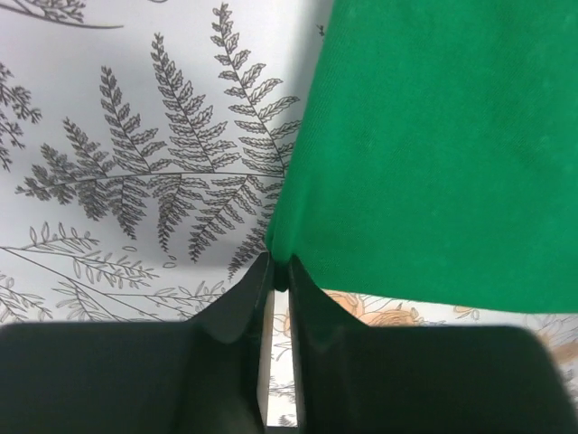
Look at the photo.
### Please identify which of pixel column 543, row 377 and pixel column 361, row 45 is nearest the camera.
Pixel column 543, row 377.

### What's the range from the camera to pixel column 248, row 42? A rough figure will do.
About 101 millimeters.

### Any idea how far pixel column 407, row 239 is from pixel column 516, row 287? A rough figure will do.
About 72 millimeters.

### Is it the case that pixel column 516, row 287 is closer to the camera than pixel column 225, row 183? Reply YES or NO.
NO.

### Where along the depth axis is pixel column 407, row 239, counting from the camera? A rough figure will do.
About 145 millimeters.

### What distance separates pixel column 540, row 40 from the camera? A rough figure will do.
About 101 millimeters.

